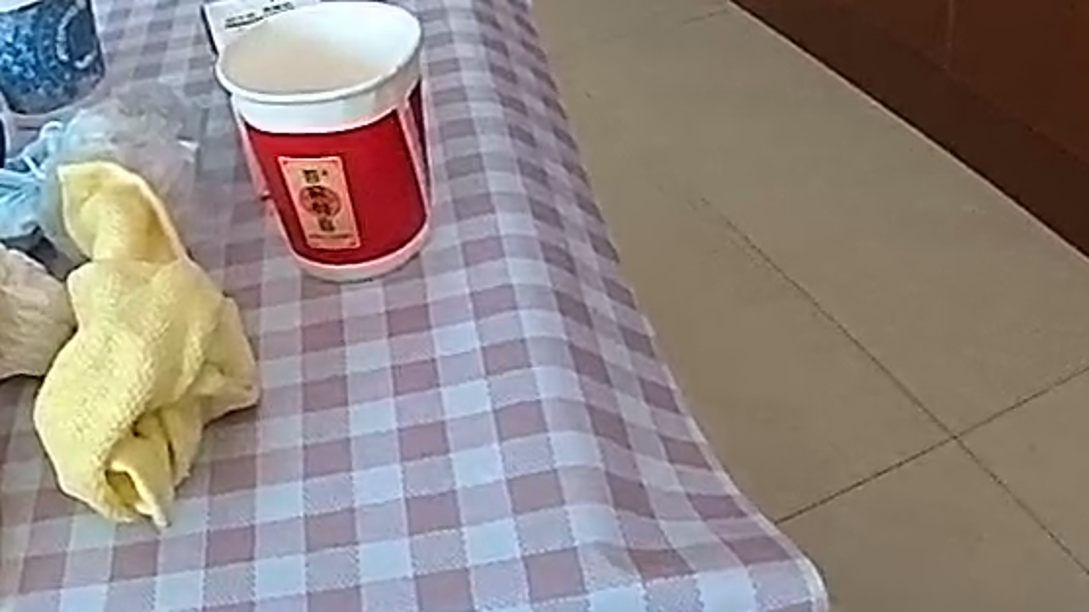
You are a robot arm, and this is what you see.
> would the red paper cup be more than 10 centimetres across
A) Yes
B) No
B)
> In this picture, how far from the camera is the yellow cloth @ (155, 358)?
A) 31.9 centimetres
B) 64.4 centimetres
A)
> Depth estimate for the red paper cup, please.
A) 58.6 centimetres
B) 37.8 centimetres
B)
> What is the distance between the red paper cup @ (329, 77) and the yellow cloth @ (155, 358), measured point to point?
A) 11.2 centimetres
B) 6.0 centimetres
A)
